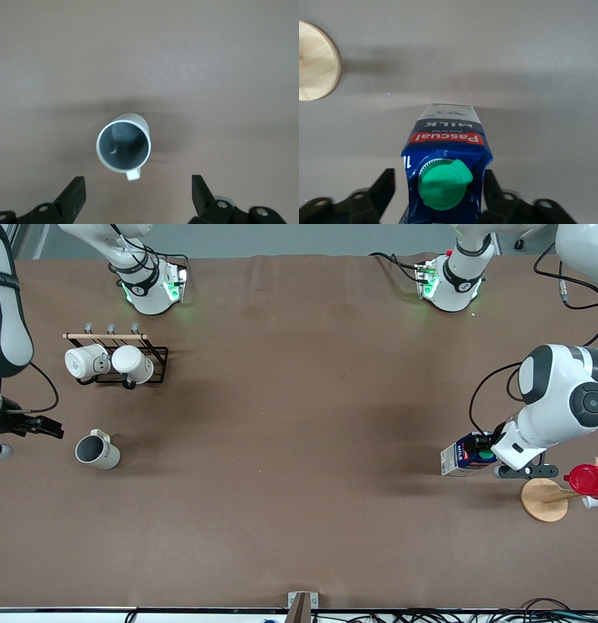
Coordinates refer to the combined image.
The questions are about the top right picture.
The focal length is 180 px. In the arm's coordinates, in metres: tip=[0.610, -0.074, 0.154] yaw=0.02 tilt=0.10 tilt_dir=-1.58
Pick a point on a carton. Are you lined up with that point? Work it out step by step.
Carton: at (446, 140)
Going straight down, the gripper lands at: (438, 182)
Error right in the image ≈ 0.009 m
Error up in the image ≈ 0.050 m
Image right, in the arm's axes = (cos(yaw), sin(yaw)) = (cos(0.02), sin(0.02)) = (1.000, 0.020)
Image up, in the arm's axes = (-sin(yaw), cos(yaw)) = (-0.020, 1.000)
Move = error right × image right + error up × image up = 0.009 × (1.000, 0.020) + 0.050 × (-0.020, 1.000) = (0.008, 0.050) m
New position = tip + move = (0.610, -0.074) + (0.008, 0.050) = (0.618, -0.024) m
Length of the move = √(0.008² + 0.050²) = 0.051 m
Lined up (within 0.02 m)? 0.051 ≥ 0.02, so no
